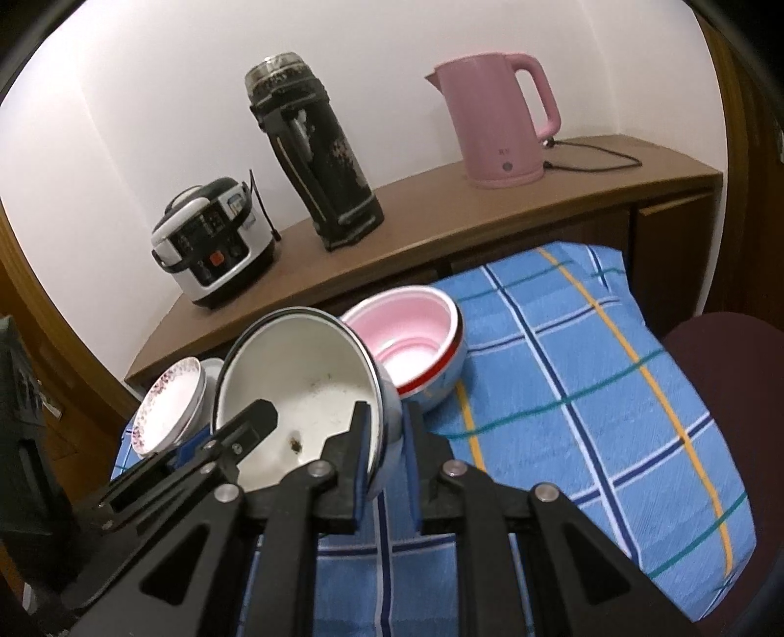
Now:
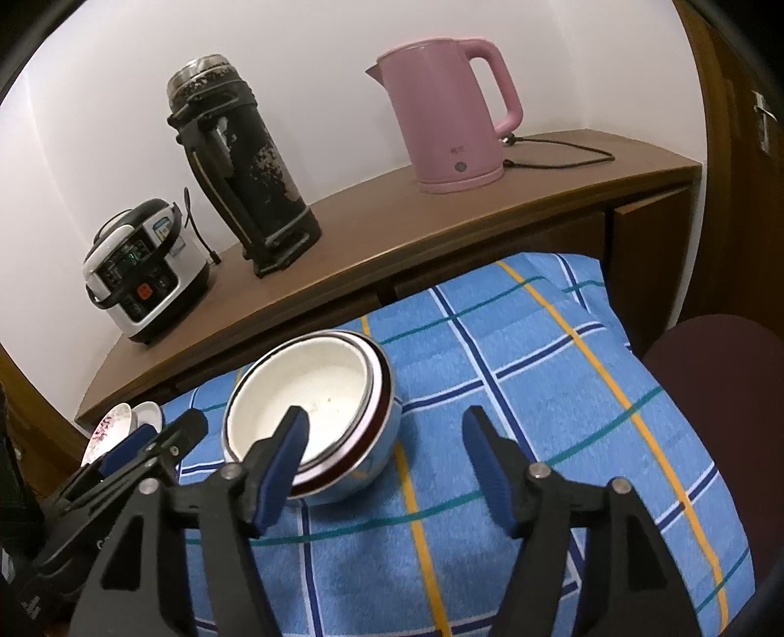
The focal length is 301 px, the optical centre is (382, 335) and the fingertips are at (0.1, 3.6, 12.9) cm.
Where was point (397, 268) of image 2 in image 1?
[453, 249]
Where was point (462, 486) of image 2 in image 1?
[510, 408]
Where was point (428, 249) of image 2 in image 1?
[480, 234]
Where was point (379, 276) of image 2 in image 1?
[438, 254]
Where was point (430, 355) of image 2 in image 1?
[484, 315]
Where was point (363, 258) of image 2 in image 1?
[427, 238]
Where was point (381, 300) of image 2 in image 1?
[439, 274]
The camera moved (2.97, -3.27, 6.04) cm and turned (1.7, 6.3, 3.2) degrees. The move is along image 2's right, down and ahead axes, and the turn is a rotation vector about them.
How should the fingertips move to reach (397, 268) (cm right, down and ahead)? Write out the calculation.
In image 1: (453, 249)
Lens distortion: too large to triangulate
Depth ~ 31.7 cm
Right of the camera = (x - centre x) * depth / focal length = (397 - 382) * 31.7 / 301 = 1.6 cm
Down from the camera = (y - centre y) * depth / focal length = (268 - 335) * 31.7 / 301 = -7.1 cm
Offset = (right, down, depth) - fingertips = (1.6, -7.1, 31.7) - (0.1, 3.6, 12.9) = (1.5, -10.7, 18.8) cm
Between the fingers? no
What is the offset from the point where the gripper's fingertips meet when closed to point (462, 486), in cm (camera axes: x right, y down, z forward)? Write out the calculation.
In image 1: (510, 408)
Lens distortion: too large to triangulate
Depth ~ 16.1 cm
Right of the camera ~ 4.8 cm
Down from the camera ~ 9.1 cm
Offset = (right, down, depth) - fingertips = (4.8, 9.1, 16.1) - (0.1, 3.6, 12.9) = (4.7, 5.5, 3.2) cm
Between the fingers? no
